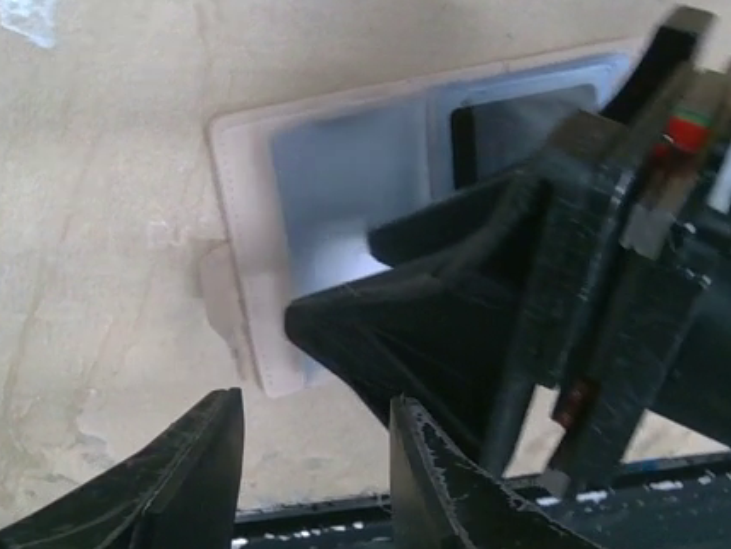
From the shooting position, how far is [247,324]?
0.26 m

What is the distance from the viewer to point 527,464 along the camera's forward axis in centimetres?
33.0

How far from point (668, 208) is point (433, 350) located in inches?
2.98

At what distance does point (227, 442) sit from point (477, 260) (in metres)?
0.07

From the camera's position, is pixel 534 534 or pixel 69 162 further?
pixel 69 162

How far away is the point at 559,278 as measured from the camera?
138 millimetres

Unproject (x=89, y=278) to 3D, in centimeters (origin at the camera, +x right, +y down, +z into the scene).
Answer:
(-8.9, 0.1, 23.4)

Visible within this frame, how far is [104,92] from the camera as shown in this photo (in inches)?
8.43

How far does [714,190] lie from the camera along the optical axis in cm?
13.1

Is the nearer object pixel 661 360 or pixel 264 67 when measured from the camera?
pixel 661 360

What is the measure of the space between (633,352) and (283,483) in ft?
0.60

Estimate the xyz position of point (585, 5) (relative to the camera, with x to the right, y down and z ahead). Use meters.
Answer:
(0.075, -0.092, 0.253)

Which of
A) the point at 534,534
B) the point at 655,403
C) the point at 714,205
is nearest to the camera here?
the point at 534,534

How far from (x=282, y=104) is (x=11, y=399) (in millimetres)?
133

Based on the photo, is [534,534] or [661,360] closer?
[534,534]

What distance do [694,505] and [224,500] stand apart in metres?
0.33

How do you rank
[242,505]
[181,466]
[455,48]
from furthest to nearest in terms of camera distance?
[242,505] → [455,48] → [181,466]

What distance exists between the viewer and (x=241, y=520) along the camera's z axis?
0.29 m

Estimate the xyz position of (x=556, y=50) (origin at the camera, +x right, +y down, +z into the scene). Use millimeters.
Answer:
(66, -78, 256)

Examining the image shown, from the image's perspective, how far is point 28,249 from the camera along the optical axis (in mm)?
224

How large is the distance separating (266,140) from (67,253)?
0.07 meters

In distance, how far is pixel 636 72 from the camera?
18.1 cm

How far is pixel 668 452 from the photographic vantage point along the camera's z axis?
0.36m
